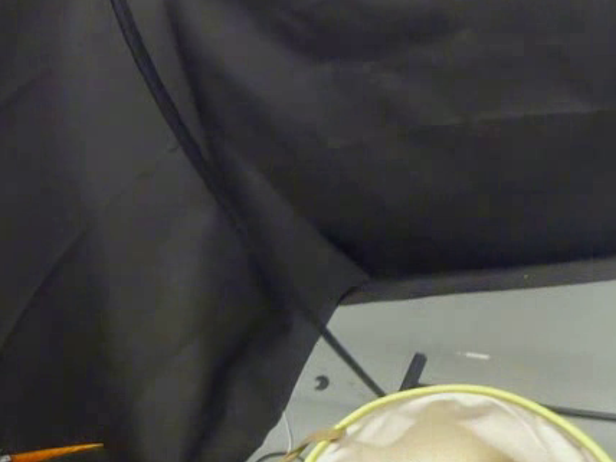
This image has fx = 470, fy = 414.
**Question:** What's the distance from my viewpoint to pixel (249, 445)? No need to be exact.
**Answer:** 136 cm

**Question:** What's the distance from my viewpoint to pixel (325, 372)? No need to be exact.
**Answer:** 143 cm

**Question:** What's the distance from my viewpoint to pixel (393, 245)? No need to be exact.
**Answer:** 127 cm

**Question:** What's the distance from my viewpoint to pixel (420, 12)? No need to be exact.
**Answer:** 75 cm

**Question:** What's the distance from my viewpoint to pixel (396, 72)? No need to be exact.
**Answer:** 86 cm

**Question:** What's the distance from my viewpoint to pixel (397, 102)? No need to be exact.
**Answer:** 91 cm

